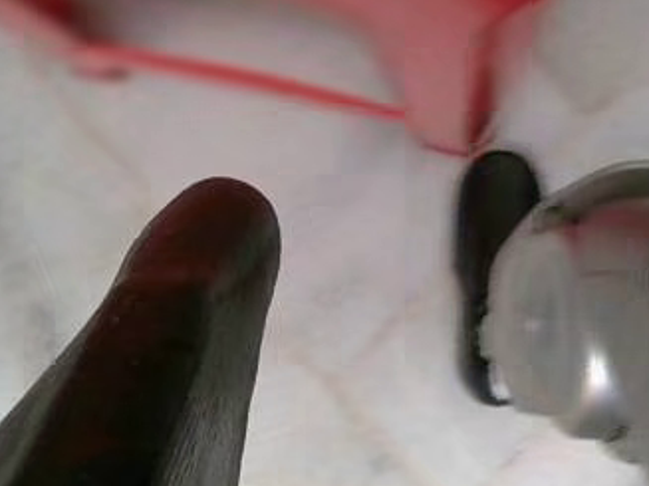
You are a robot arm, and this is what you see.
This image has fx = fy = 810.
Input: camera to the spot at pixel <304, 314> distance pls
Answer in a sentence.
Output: The spot at pixel <304, 314> has a depth from the camera of 64.2 centimetres.
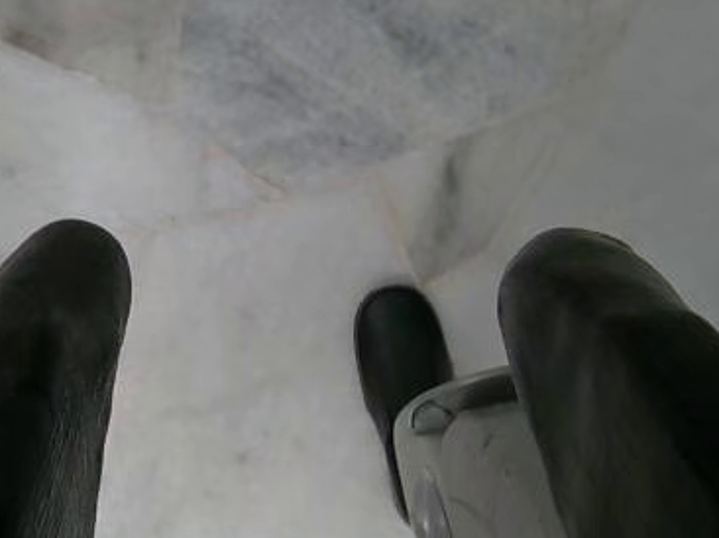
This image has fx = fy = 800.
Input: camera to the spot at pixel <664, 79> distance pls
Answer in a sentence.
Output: The spot at pixel <664, 79> has a depth from the camera of 63.7 centimetres.
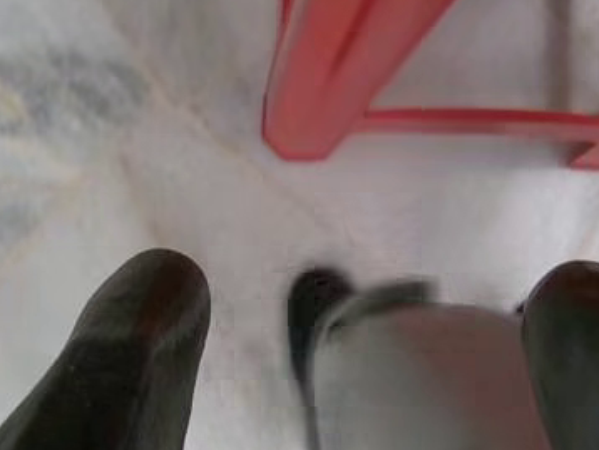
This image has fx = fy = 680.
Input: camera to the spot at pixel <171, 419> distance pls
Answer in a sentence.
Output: The spot at pixel <171, 419> has a depth from the camera of 8.1 centimetres.
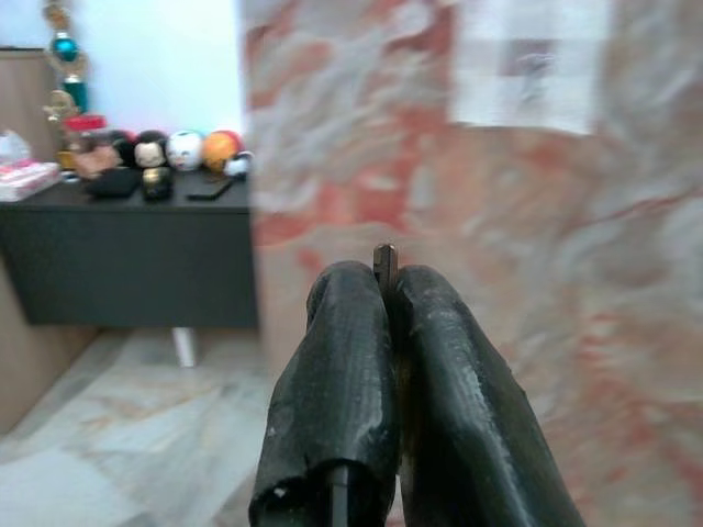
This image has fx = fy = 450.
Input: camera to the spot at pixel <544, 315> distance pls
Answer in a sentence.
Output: The spot at pixel <544, 315> has a depth from the camera of 37.9 centimetres.
